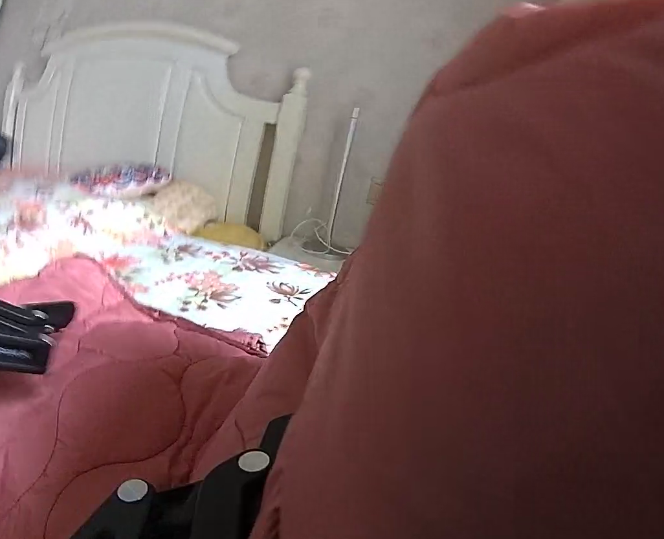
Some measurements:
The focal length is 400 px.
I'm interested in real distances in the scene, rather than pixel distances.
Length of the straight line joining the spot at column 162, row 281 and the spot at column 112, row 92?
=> ~3.9ft
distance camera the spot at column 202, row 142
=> ~4.1ft
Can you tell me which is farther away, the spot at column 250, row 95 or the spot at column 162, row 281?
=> The spot at column 250, row 95
